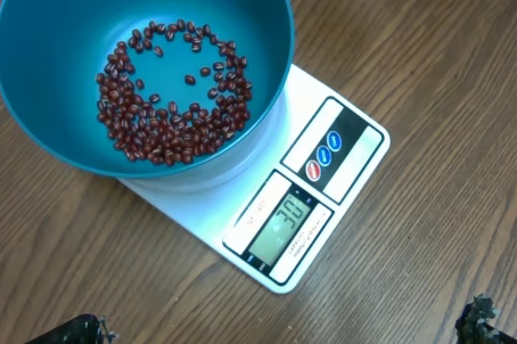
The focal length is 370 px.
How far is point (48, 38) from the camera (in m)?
0.232
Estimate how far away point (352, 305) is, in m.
0.279
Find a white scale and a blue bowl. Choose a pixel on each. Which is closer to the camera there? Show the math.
White scale: pixel (264, 199), depth: about 27.1 cm
Blue bowl: pixel (57, 35), depth: about 23.7 cm
Depths: 23.7 < 27.1
Answer: blue bowl
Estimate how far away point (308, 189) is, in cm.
27.6
